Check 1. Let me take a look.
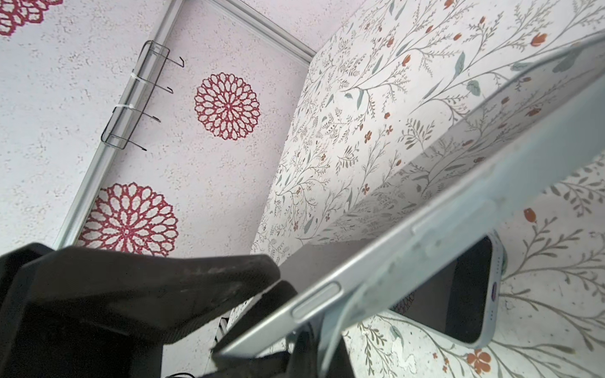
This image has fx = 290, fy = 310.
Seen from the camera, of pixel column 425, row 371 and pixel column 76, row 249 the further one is pixel column 425, row 371.
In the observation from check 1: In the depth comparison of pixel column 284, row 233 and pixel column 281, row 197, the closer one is pixel column 284, row 233.
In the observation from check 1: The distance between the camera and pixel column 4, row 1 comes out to 60.4cm.
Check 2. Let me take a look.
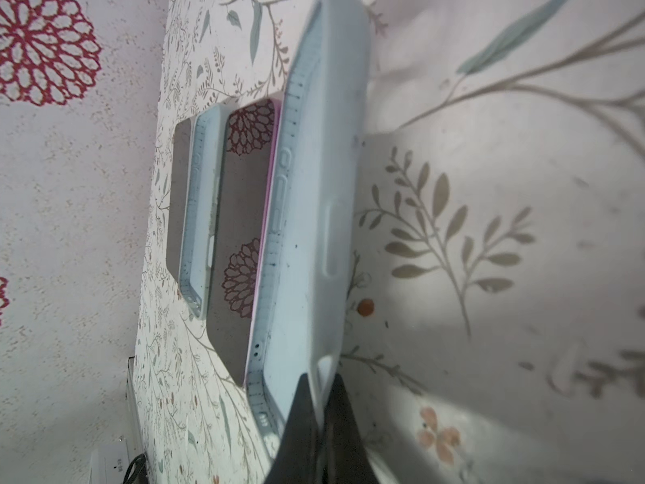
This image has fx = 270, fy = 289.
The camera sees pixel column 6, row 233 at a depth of 40.1cm.
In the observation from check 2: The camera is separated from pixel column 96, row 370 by 51.7cm.
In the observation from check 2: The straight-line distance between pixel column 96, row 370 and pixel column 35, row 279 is 19.3cm.
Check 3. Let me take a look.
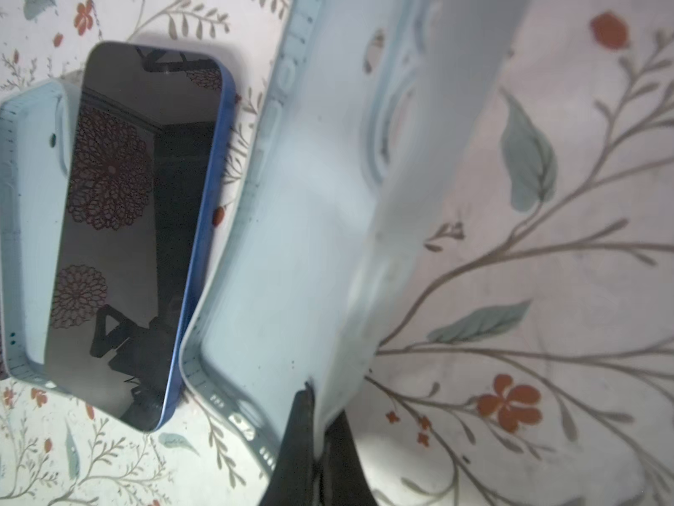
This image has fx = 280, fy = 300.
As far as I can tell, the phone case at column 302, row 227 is 9.7cm from the camera.
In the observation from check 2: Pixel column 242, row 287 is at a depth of 15.7cm.
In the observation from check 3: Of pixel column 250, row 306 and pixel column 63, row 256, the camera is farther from pixel column 63, row 256.
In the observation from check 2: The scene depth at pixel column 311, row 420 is 7.4cm.
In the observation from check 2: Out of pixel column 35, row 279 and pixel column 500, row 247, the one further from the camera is pixel column 35, row 279.
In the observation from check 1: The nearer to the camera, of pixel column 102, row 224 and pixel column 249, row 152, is pixel column 102, row 224.
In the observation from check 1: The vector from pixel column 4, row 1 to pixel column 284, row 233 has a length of 70.6cm.
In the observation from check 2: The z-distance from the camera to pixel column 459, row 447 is 7.2cm.
